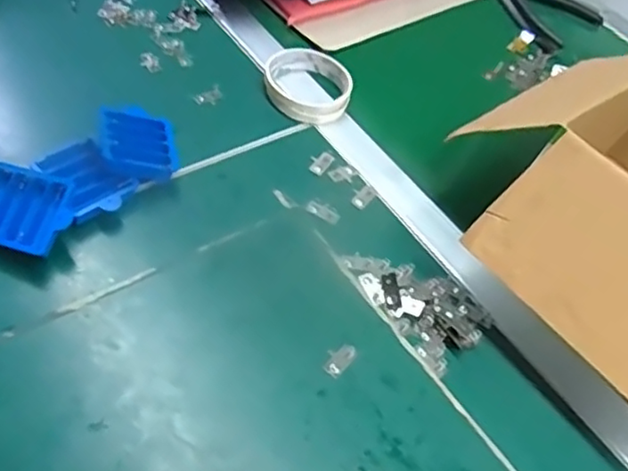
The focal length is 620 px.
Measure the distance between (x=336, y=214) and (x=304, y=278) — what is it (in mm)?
78

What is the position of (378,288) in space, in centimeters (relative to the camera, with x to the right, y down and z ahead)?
(4.9, 4.3, 51.1)

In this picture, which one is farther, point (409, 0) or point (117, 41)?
point (409, 0)

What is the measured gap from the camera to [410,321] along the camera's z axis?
0.502 m

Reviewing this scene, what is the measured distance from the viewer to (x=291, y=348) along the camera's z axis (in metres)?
0.459

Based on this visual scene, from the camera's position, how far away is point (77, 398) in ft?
1.300

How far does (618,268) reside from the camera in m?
0.448

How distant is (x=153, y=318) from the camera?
0.447m

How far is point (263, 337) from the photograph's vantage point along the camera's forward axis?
458 mm

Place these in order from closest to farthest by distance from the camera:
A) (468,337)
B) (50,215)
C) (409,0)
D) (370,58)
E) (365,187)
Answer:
(50,215), (468,337), (365,187), (370,58), (409,0)

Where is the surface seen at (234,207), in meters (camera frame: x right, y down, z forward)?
(-0.069, -0.023, 0.525)

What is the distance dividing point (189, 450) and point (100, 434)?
0.196 ft

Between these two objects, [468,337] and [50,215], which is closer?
[50,215]

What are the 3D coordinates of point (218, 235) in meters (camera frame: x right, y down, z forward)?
(-0.080, 0.000, 0.506)

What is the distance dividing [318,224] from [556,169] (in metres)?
0.181

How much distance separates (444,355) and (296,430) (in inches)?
5.37

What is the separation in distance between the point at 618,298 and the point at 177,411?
30.1cm

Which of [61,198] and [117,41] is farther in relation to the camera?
[117,41]

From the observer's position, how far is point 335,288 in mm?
502

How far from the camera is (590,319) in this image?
0.454m

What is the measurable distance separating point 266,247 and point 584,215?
226 mm

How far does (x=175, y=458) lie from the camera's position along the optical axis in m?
0.390

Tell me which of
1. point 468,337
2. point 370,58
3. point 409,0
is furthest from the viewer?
point 409,0
